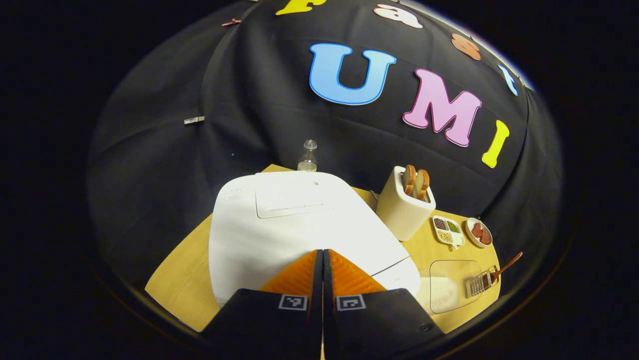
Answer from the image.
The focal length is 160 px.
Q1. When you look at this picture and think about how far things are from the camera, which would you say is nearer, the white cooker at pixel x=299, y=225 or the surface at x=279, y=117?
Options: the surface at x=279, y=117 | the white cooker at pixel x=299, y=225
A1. the white cooker at pixel x=299, y=225

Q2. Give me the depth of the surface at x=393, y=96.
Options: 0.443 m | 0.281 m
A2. 0.443 m

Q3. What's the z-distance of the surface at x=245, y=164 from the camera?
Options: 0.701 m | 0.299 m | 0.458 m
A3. 0.701 m

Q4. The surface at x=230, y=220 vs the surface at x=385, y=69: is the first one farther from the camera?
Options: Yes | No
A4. No

